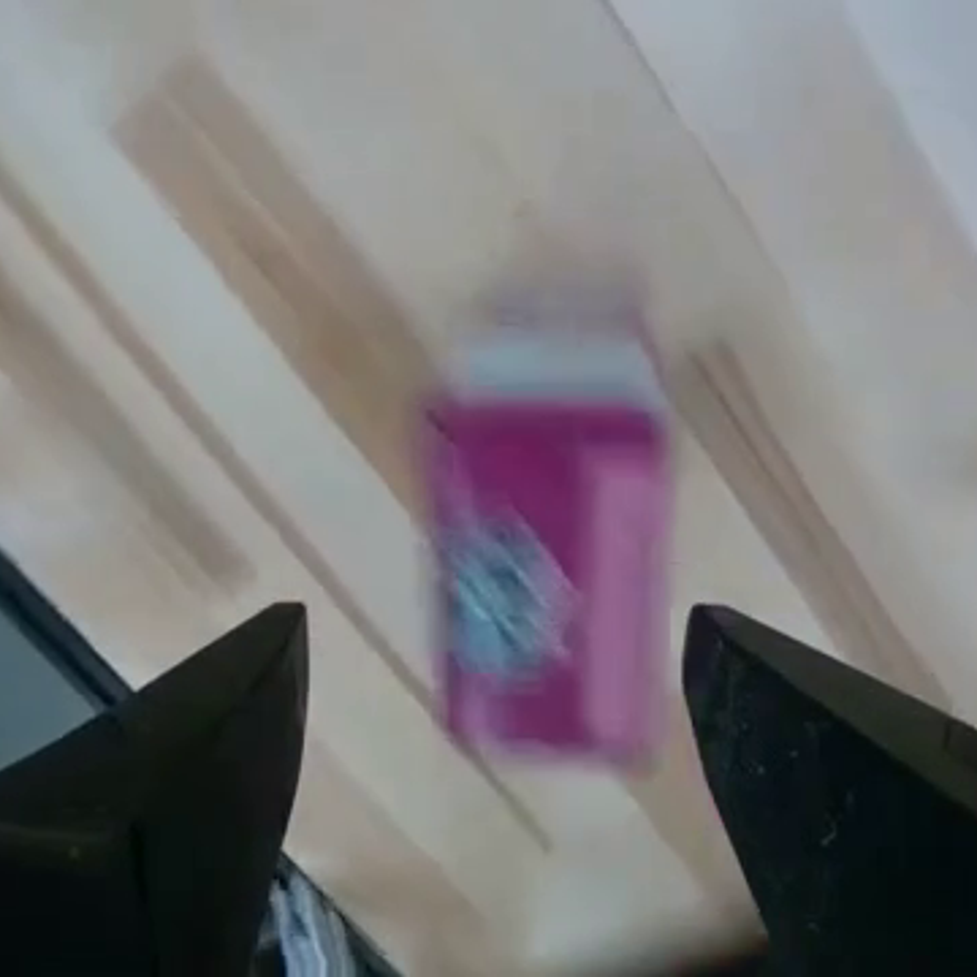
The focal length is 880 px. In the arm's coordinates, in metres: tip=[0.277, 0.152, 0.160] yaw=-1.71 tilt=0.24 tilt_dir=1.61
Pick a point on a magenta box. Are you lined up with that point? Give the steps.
Magenta box: at (546, 465)
Spot straight below the gripper: (544, 497)
Offset right in the picture: about 0.000 m
Offset up in the picture: about 0.005 m
Picture right, in the arm's axes = (cos(yaw), sin(yaw)) = (cos(-1.71), sin(-1.71)) = (-0.139, -0.990)
Picture up, in the arm's axes = (-sin(yaw), cos(yaw)) = (0.990, -0.139)
Move = offset right * picture right + offset up * picture up = 0.000 * (-0.139, -0.990) + 0.005 * (0.990, -0.139) = (0.005, -0.001) m
Goal = tip + move = (0.277, 0.152) + (0.005, -0.001) = (0.282, 0.151) m
Length of the move = sqrt(0.005^2 + (-0.001)^2) = 0.005 m
Lined up (within 0.02 m)? 0.005 < 0.02, so yes
